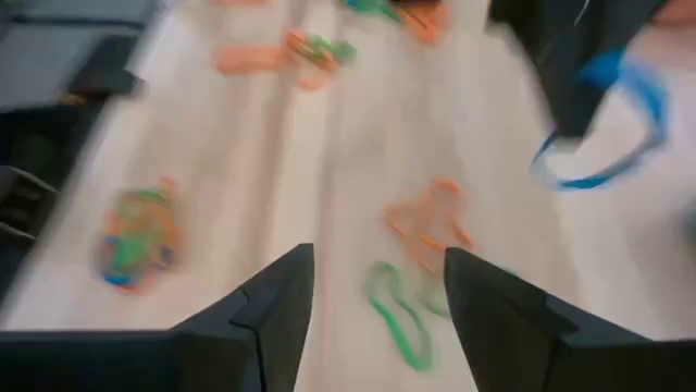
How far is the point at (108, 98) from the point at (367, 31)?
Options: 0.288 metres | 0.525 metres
0.288 metres
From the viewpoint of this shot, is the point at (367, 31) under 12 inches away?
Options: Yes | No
No
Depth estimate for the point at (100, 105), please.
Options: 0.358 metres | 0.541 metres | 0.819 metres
0.358 metres
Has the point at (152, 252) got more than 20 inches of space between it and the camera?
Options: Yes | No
No
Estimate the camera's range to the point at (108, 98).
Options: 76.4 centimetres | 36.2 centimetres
36.2 centimetres
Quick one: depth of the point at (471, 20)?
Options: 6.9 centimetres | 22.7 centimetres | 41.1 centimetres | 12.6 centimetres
41.1 centimetres
